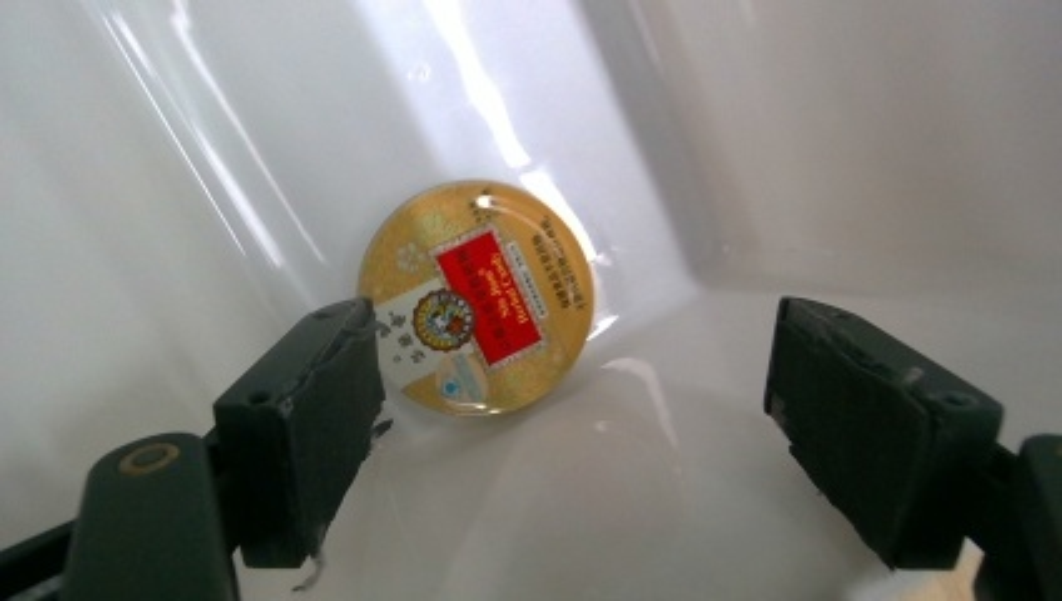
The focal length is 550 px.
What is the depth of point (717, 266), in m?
0.20
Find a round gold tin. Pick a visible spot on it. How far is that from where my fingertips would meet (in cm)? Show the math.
Where the fingertips would meet: at (573, 331), depth: about 11.2 cm
Round gold tin: at (479, 299), depth: about 17.3 cm
Ahead = object depth - fingertip depth = 17.3 - 11.2 = 6.1 cm
Right of the fingertips: about -2.5 cm
Down from the fingertips: about -0.7 cm
Distance = sqrt(ahead^2 + right^2 + down^2) = sqrt(6.1^2 + (-2.5)^2 + (-0.7)^2) = 6.6 cm
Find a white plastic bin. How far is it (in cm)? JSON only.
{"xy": [189, 151], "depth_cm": 16.2}
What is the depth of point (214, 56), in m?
0.16
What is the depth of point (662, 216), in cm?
19.5
